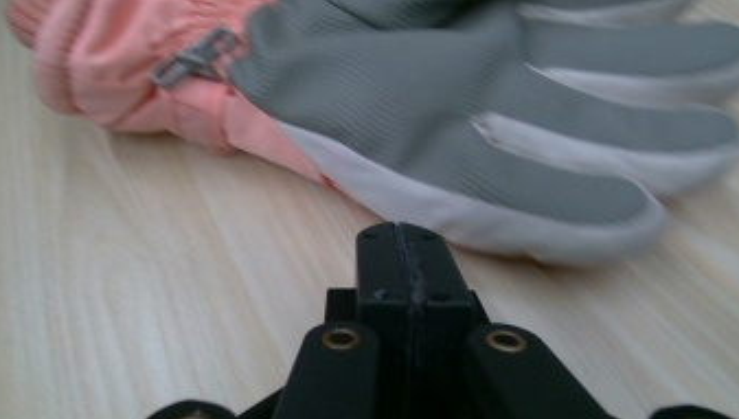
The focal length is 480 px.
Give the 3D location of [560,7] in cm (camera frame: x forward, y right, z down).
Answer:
(16.8, 6.5, -6.9)

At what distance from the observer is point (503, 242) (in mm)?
129

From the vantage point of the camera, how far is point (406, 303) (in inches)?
2.70

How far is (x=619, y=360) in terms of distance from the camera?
0.419 feet

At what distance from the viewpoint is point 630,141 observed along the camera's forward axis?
135 mm

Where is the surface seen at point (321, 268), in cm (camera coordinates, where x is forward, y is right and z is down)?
(14.4, -1.5, 1.8)

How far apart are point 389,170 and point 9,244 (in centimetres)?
13.0

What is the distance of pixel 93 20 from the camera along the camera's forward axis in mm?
148

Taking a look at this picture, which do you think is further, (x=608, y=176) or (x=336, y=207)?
(x=336, y=207)

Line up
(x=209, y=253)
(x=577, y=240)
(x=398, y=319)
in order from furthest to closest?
1. (x=209, y=253)
2. (x=577, y=240)
3. (x=398, y=319)

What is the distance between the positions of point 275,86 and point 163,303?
0.073 metres

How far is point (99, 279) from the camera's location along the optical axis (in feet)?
0.477

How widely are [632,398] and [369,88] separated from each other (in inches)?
4.21

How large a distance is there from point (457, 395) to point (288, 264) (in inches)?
3.36

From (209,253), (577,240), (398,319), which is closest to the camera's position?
(398,319)

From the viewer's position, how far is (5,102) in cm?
18.9

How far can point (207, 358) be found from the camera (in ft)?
0.432

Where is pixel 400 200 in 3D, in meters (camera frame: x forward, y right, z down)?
(0.134, 0.008, -0.002)

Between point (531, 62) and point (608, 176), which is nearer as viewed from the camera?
point (608, 176)

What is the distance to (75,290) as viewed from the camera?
0.144 metres

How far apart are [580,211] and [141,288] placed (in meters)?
0.127

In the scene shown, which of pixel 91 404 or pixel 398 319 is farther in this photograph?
pixel 91 404

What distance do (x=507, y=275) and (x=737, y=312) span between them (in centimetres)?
6.1
